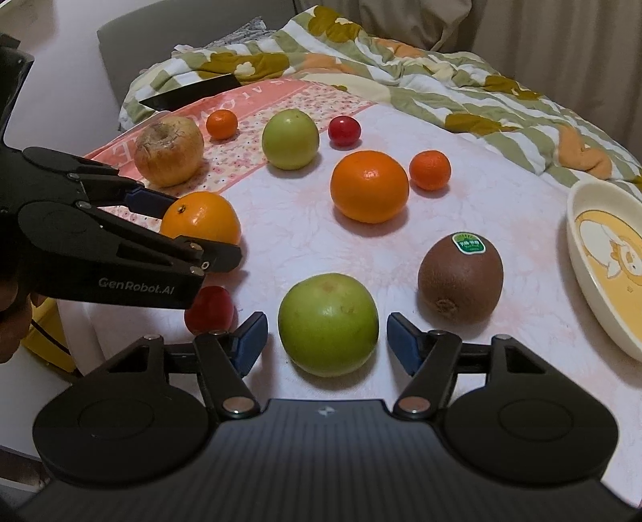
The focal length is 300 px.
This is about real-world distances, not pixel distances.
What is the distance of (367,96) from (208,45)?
0.937 metres

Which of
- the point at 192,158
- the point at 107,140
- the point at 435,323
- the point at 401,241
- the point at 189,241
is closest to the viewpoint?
the point at 189,241

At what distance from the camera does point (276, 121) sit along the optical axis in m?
0.246

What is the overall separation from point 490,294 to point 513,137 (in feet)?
1.946

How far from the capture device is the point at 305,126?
0.800ft

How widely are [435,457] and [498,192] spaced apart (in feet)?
0.857

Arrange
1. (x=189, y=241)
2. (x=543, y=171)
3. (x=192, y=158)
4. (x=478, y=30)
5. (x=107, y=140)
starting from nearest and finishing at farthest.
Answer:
(x=189, y=241), (x=192, y=158), (x=543, y=171), (x=478, y=30), (x=107, y=140)

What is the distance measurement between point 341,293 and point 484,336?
0.331 feet

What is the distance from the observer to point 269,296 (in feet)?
0.625

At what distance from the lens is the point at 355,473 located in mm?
39

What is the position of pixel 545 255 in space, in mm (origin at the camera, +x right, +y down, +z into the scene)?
(178, 5, 195)

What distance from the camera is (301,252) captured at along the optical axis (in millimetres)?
212

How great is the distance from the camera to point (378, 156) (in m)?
0.208

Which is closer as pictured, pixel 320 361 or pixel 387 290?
pixel 320 361

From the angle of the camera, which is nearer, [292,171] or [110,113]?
[292,171]

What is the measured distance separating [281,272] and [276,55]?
1.010m

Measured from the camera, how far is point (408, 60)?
871 millimetres

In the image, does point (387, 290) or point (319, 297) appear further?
point (387, 290)

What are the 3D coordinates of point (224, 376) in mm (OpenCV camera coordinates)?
(-26, 33, 69)

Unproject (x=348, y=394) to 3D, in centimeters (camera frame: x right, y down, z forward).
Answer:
(1.2, 7.9, 14.9)

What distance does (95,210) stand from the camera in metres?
0.108

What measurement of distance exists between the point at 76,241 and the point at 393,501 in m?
0.122

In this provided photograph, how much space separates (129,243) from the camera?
0.342ft
